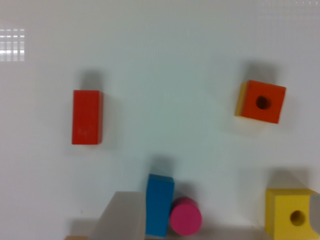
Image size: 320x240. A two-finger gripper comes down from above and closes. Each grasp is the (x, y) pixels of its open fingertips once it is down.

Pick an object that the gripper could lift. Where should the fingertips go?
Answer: [[229, 97], [284, 108]]

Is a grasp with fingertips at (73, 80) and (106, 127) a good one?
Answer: No

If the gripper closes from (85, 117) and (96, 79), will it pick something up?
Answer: No

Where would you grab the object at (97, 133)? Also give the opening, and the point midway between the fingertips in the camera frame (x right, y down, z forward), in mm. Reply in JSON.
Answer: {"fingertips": [[68, 116], [112, 118]], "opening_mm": 51, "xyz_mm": [-81, -2, 352]}

